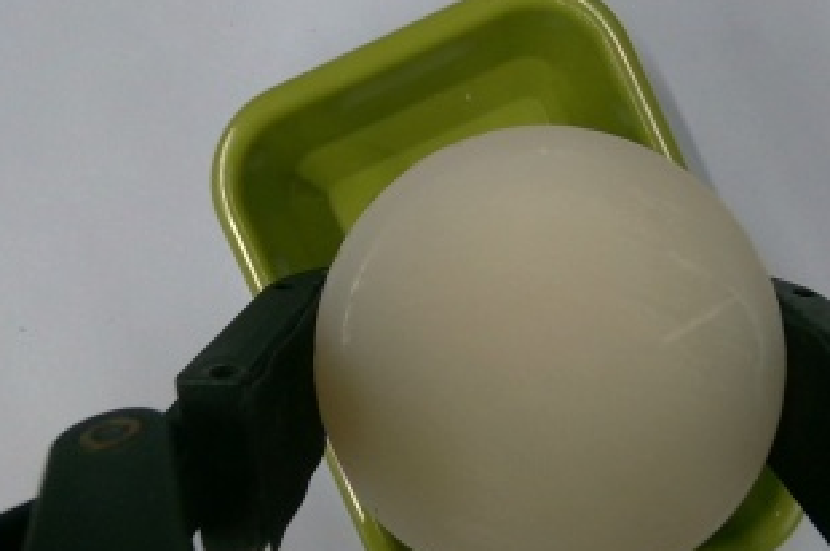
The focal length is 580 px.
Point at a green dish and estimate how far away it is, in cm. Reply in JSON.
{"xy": [520, 57], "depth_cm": 13.5}
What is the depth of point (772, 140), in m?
0.149
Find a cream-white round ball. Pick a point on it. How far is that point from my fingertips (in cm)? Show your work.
Where the fingertips would meet: at (521, 295), depth ≈ 11.2 cm
Cream-white round ball: at (550, 341), depth ≈ 7.3 cm
Forward = object depth - fingertip depth = 7.3 - 11.2 = -3.9 cm
Right of the fingertips ≈ 0.1 cm
Down from the fingertips ≈ 0.3 cm
Total distance = sqrt(forward^2 + right^2 + down^2) = sqrt((-3.9)^2 + 0.1^2 + 0.3^2) = 3.9 cm
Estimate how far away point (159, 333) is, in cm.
15.6
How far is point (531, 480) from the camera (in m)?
0.075
